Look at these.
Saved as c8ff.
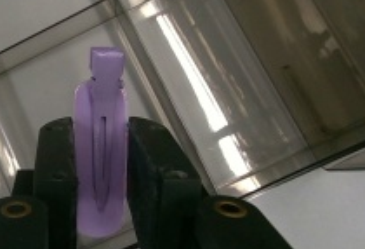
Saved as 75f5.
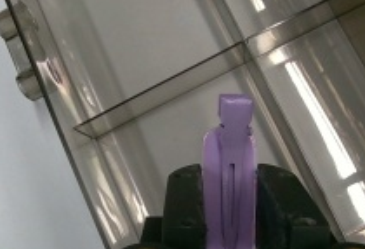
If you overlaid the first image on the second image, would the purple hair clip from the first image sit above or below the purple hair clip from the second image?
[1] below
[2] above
2
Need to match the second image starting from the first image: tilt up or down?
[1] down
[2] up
2
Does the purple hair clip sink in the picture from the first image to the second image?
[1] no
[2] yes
2
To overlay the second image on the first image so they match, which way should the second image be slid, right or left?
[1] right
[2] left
2
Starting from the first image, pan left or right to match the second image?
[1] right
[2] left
2
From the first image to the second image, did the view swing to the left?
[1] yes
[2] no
1
